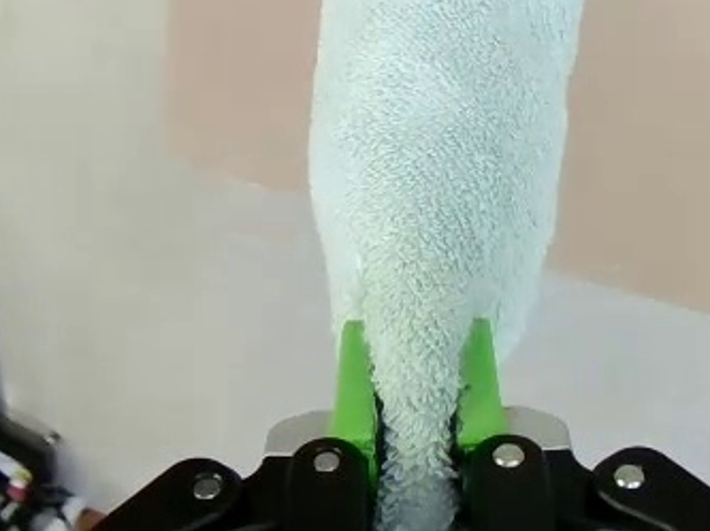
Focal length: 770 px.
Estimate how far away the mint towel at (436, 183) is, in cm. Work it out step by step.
Real span: about 5.4 cm
Edges: (310, 170), (556, 197)
Span in the image = sqrt((556 - 310)^2 + (197 - 170)^2) = 247 px
Distance from the camera = focal length * real span / span in the image = 770 * 5.4 / 247 = 16.8 cm
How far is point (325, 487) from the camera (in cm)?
10.4
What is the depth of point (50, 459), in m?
2.303
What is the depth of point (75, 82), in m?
1.700
